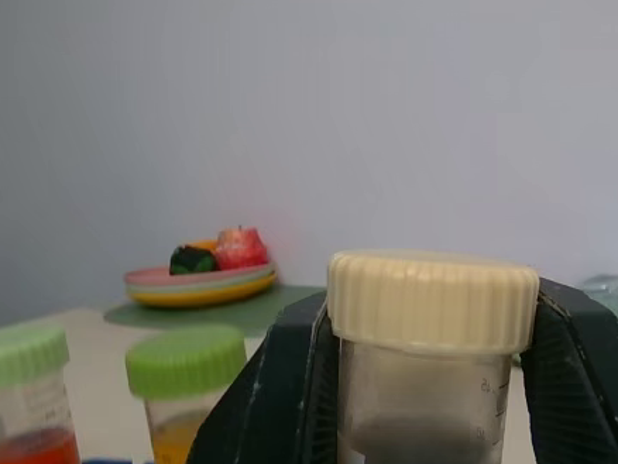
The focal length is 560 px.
How wide is the matt green cap at 192,361 where the fingers would close on it (centimetres)? Number only.
=> 3.4
